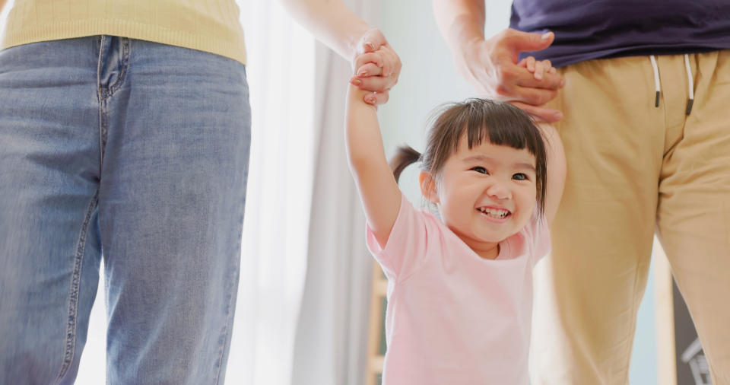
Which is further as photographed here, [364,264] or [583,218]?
[364,264]

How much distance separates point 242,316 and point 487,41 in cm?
145

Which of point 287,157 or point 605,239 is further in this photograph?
point 287,157

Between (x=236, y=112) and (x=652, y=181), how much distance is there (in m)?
0.68

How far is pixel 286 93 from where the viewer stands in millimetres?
2389

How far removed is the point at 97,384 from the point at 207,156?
1.27 metres

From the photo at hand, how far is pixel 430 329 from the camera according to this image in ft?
3.14

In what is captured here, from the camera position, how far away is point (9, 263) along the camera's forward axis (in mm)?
783

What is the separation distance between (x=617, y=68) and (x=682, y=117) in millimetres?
130

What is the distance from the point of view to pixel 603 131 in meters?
1.06

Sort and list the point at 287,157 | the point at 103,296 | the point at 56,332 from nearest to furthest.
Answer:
the point at 56,332
the point at 103,296
the point at 287,157

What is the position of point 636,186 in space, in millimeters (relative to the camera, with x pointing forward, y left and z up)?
(1041, -447, 9)

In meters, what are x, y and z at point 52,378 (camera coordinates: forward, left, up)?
(0.82, 0.41, -0.24)

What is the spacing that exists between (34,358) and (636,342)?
77.0 inches

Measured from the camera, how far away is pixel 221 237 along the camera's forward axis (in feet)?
2.96

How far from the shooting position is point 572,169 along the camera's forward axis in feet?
3.52

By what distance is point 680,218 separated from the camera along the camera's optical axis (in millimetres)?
1007

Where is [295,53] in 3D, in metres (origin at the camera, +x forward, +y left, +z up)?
(2.45, 0.27, 0.54)

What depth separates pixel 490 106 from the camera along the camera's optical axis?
42.4 inches

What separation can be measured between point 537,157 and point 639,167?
0.53 feet

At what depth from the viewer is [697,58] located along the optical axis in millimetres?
1031

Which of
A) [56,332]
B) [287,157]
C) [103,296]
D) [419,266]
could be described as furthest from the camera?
[287,157]

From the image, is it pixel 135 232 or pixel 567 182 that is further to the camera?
pixel 567 182
